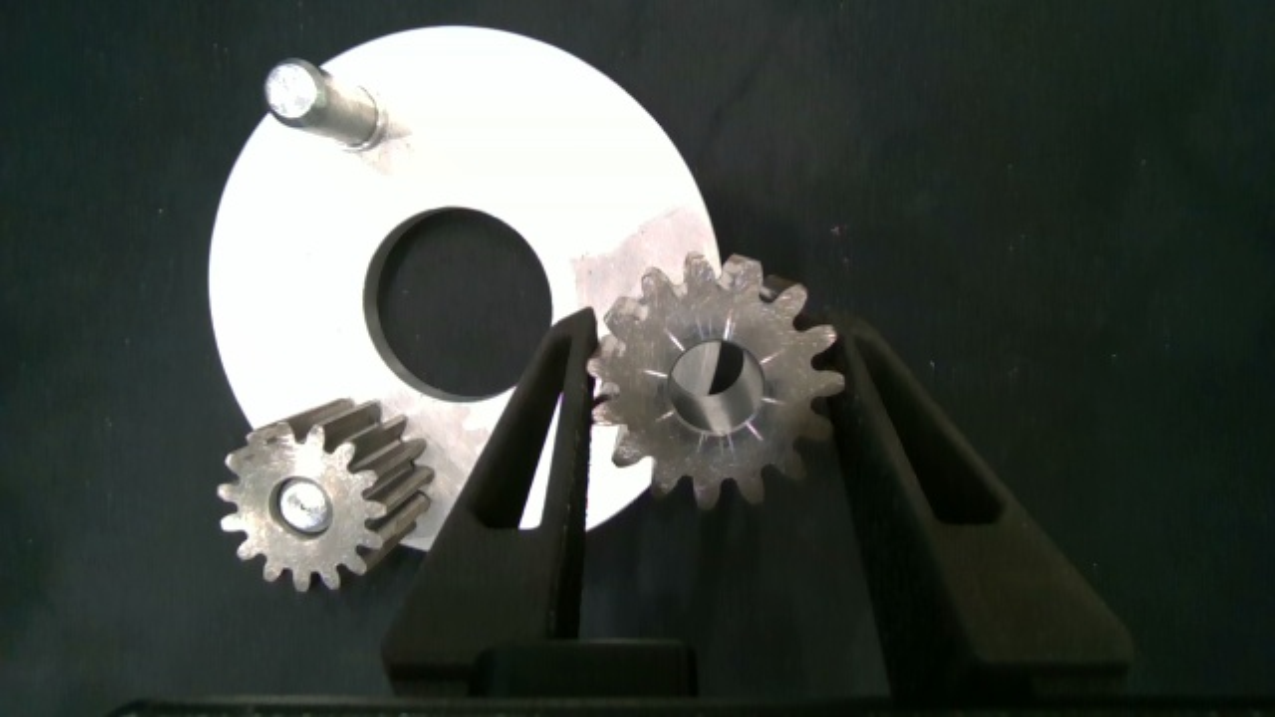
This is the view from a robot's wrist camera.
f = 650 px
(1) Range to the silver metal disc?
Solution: About 16.1 cm.
